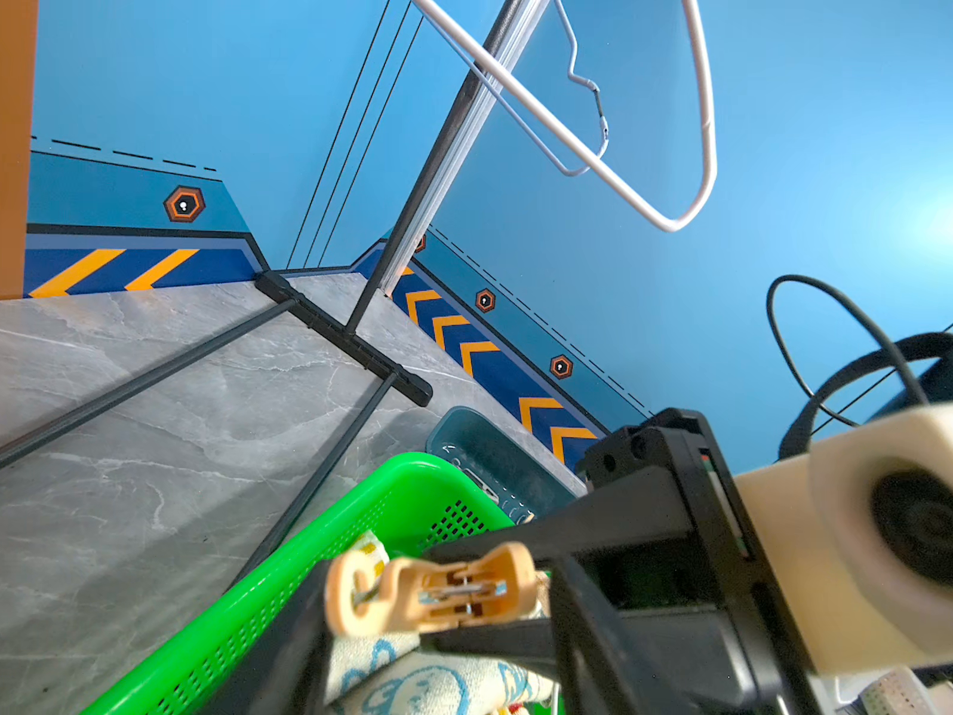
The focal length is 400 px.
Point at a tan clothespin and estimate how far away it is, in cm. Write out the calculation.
Position in the image: (426, 595)
Edge pixels: (325, 595), (536, 584)
Apparent size = sqrt((536 - 325)^2 + (595 - 584)^2) = 211 px
Real size ≈ 4.6 cm
Depth = focal length * real size / apparent size = 400 * 4.6 / 211 = 8.7 cm
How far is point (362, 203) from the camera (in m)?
0.729
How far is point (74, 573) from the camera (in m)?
0.270
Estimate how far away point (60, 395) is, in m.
0.347
